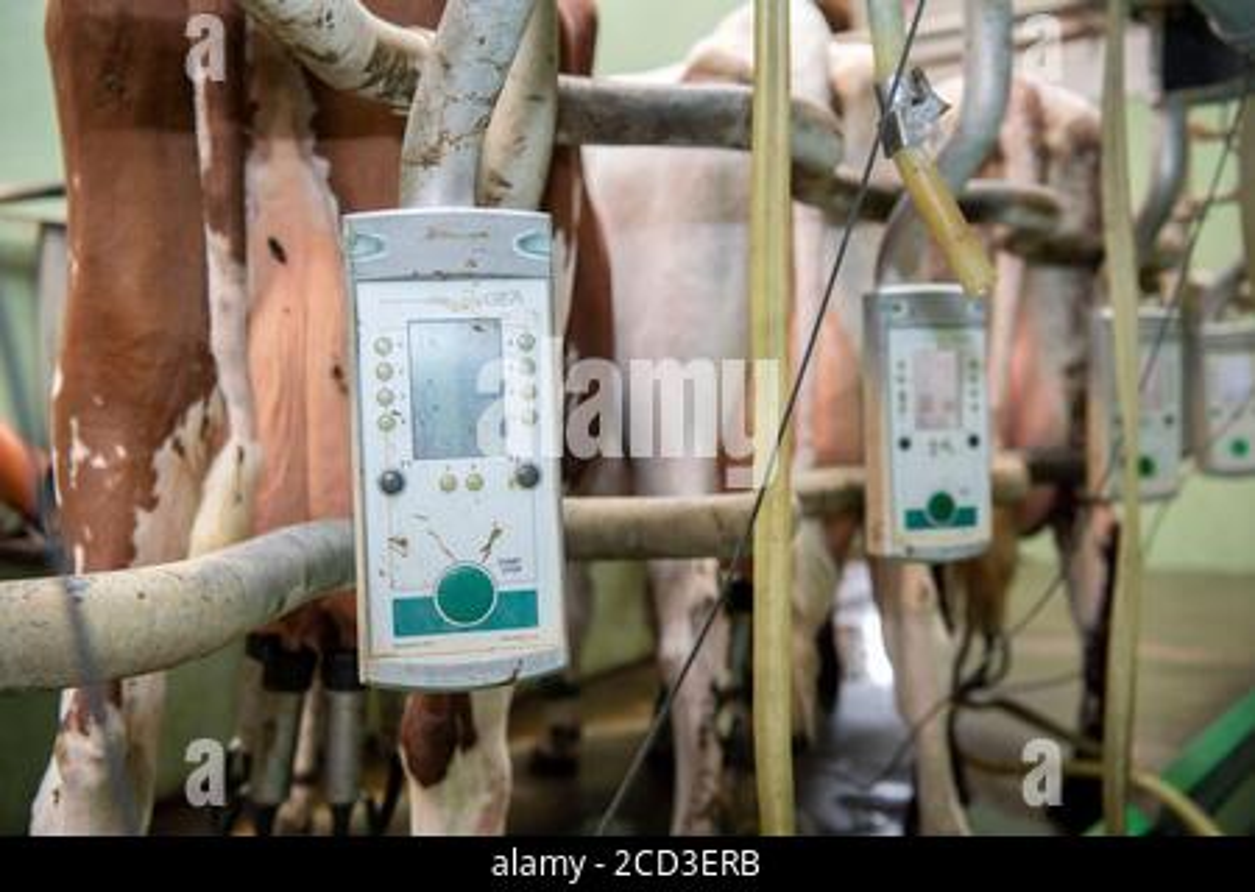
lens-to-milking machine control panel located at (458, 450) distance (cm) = 98.9
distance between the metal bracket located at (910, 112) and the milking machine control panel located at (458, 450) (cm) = 35.6
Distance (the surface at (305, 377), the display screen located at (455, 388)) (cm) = 29.9
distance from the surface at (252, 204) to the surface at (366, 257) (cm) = 27.7
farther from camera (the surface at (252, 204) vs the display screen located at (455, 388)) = surface at (252, 204)
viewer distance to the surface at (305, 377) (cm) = 125.6
